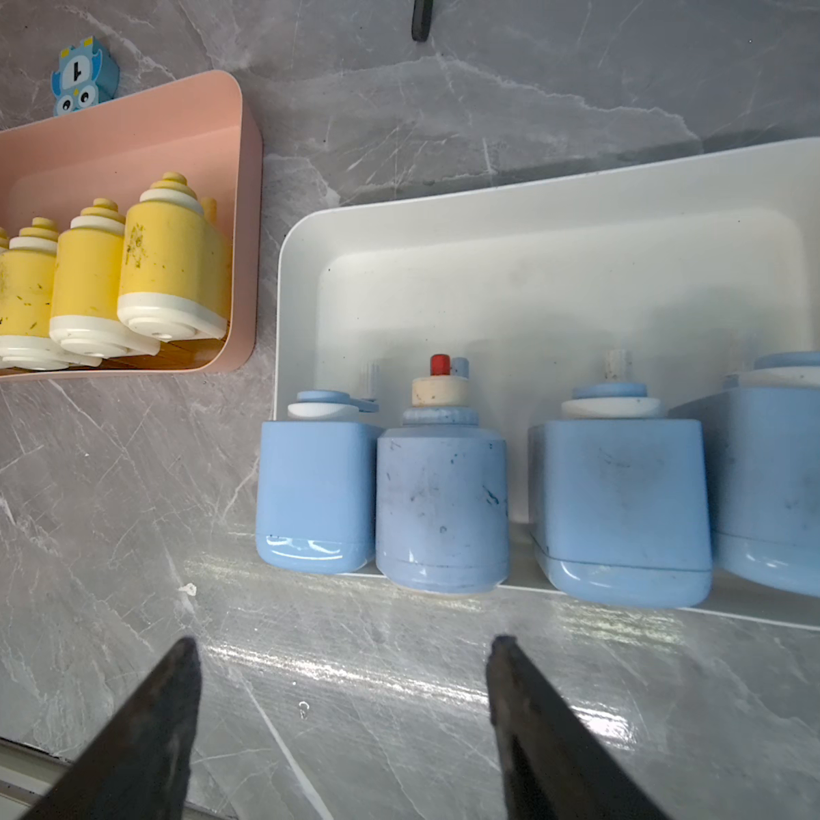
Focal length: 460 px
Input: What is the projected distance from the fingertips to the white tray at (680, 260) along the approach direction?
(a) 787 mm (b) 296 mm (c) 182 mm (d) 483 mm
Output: c
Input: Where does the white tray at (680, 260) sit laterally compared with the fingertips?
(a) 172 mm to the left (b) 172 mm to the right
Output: b
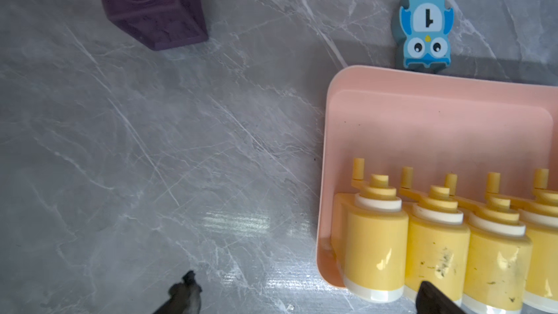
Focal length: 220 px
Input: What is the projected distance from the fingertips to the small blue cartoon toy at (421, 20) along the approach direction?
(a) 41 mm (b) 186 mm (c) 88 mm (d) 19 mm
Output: b
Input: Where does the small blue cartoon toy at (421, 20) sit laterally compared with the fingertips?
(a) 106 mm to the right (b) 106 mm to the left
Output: a
